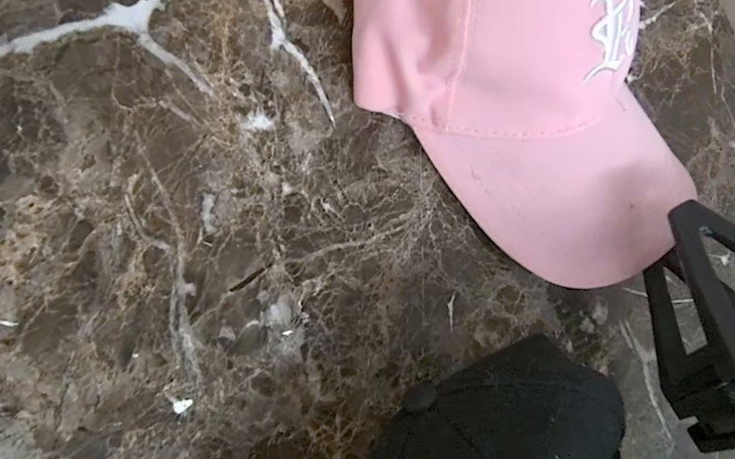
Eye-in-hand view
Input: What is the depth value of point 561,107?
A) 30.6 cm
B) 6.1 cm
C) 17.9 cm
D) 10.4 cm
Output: A
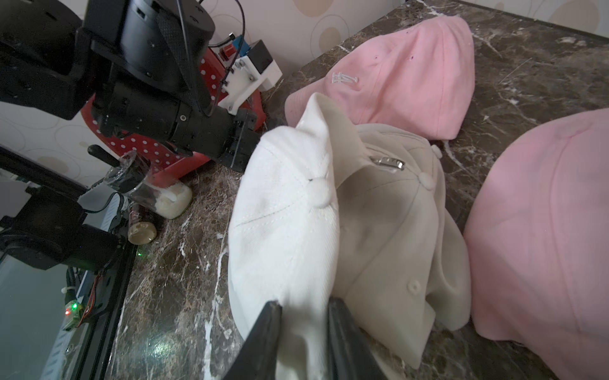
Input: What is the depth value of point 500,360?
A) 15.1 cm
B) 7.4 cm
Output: A
